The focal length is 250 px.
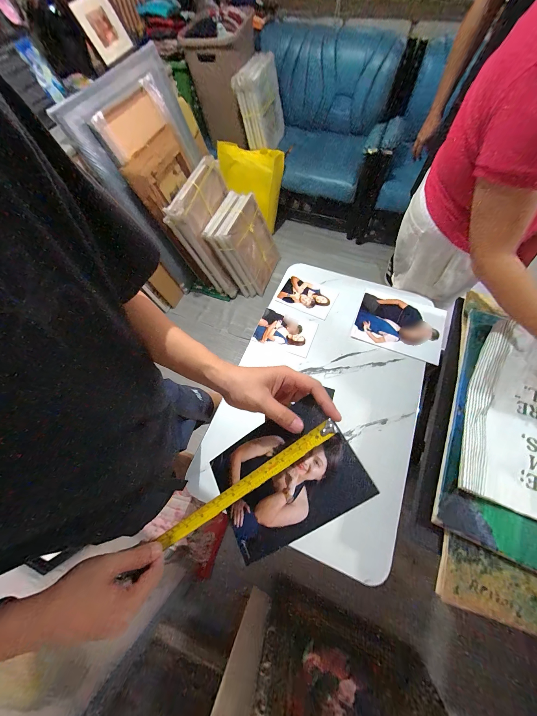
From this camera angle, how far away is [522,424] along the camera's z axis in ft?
1.673

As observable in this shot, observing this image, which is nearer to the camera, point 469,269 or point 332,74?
point 469,269

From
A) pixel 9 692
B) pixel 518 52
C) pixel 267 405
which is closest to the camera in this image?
pixel 267 405

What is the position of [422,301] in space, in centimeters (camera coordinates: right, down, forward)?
(50.6, -18.6, 83.1)

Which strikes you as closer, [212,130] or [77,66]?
[77,66]

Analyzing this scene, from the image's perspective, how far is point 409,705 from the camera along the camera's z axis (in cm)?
72.9

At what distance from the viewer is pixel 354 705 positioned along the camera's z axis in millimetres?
706

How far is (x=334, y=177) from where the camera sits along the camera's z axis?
1692mm

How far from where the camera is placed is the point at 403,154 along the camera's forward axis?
1.272 m

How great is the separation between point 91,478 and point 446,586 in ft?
2.054

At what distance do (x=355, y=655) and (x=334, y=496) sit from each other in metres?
1.064

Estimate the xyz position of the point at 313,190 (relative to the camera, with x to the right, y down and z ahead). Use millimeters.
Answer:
(322, -1192, 1804)

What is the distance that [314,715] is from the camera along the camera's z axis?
0.649 m

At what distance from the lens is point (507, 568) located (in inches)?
17.32

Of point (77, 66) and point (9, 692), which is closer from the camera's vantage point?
point (9, 692)

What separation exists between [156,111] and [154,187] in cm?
42.1

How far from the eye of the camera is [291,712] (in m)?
0.642

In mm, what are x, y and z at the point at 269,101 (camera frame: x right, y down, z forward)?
(3, -1512, 1488)

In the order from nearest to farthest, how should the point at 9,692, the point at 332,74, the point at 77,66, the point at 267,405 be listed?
the point at 267,405, the point at 9,692, the point at 77,66, the point at 332,74

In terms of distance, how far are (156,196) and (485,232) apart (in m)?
1.308

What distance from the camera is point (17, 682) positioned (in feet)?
1.767

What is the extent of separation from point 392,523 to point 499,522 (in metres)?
0.199

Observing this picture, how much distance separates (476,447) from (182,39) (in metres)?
2.312
